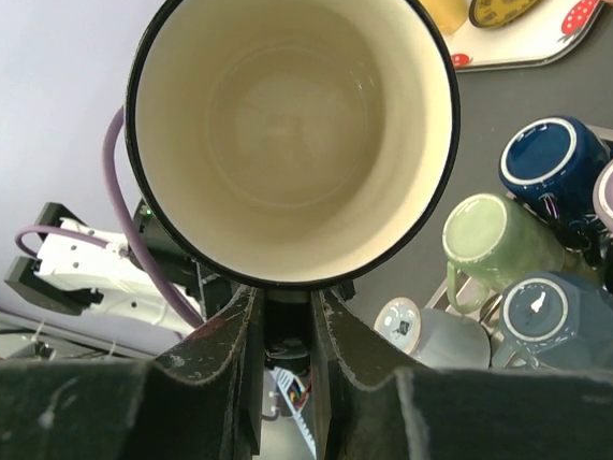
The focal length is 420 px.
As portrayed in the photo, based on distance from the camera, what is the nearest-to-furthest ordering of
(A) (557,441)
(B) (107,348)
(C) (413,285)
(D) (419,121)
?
(A) (557,441) < (D) (419,121) < (C) (413,285) < (B) (107,348)

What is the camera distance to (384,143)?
0.143 m

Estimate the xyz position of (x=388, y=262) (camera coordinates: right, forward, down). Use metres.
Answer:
(0.120, 0.624, 0.048)

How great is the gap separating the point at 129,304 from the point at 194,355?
0.471 m

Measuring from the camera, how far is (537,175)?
37.9 cm

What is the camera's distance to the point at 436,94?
121 mm

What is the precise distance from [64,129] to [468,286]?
0.684 meters

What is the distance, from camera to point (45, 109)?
686 mm

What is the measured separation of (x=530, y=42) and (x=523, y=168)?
27.6 centimetres

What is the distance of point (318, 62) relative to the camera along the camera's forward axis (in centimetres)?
13.8

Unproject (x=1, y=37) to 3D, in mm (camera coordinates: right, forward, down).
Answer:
(-473, 634, -299)

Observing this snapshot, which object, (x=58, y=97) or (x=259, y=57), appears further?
(x=58, y=97)

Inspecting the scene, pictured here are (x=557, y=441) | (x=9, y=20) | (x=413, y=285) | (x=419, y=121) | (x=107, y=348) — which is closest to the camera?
(x=557, y=441)

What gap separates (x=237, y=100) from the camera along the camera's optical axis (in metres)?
0.142

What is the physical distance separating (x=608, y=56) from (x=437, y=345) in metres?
0.375

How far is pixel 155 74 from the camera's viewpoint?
112mm

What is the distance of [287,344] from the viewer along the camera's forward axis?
0.138m

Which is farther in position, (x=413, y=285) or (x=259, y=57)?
(x=413, y=285)

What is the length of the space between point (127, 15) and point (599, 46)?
68.8 cm

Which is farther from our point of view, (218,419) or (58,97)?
(58,97)

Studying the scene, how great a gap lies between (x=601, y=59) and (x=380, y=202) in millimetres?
489

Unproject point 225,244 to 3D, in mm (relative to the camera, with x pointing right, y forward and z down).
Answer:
(-26, 134, 5)

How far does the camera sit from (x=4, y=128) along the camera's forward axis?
2.210 ft
